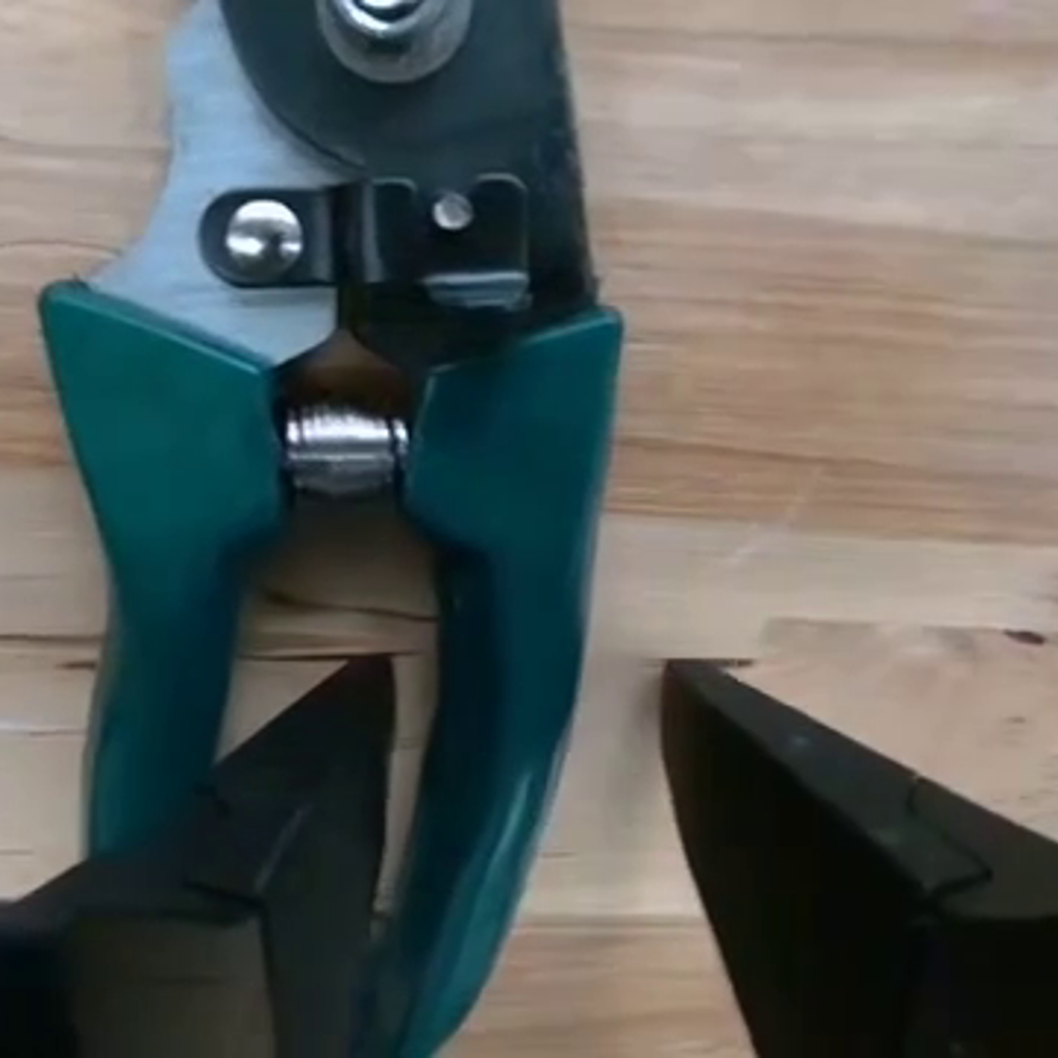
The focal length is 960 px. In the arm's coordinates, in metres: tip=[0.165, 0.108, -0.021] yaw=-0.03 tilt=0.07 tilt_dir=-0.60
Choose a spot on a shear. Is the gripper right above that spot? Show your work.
Shear: at (368, 216)
Where the gripper would land: (542, 696)
Error right in the image ≈ -0.019 m
Error up in the image ≈ 0.052 m
Image right, in the arm's axes = (cos(yaw), sin(yaw)) = (cos(-0.03), sin(-0.03)) = (1.000, -0.030)
Image up, in the arm's axes = (-sin(yaw), cos(yaw)) = (0.030, 1.000)
Move = error right × image right + error up × image up = -0.019 × (1.000, -0.030) + 0.052 × (0.030, 1.000) = (-0.017, 0.053) m
New position = tip + move = (0.165, 0.108) + (-0.017, 0.053) = (0.148, 0.161) m
Length of the move = √((-0.017)² + 0.053²) = 0.056 m
Lined up (within 0.02 m)? 0.056 ≥ 0.02, so no
